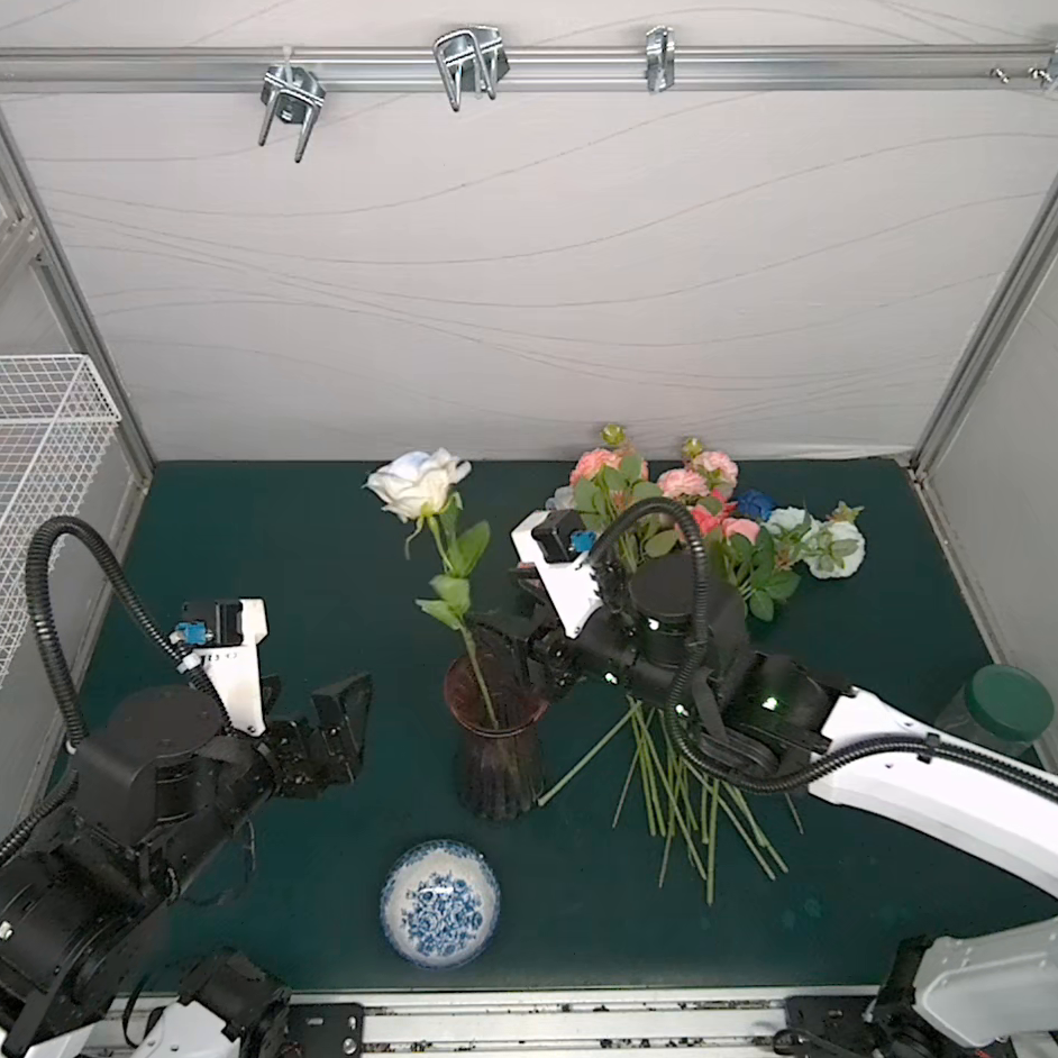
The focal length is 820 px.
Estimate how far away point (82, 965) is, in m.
0.405
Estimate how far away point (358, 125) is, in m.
0.887
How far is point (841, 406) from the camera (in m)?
1.214
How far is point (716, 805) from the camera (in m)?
0.886
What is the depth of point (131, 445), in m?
1.214
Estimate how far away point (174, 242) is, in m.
1.001
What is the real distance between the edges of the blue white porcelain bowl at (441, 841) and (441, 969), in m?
0.115
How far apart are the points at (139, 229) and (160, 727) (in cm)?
75.5
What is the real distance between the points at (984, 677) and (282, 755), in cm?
75.0
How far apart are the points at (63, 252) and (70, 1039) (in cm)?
89.9
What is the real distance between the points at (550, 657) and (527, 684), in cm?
4.1
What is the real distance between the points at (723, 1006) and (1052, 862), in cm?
44.2
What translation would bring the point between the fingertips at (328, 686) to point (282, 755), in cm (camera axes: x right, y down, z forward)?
-1.0, 2.8, -9.8
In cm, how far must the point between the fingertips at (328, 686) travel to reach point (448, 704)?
13.2
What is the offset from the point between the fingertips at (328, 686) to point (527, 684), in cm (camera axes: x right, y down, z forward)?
15.7, -0.4, -1.1
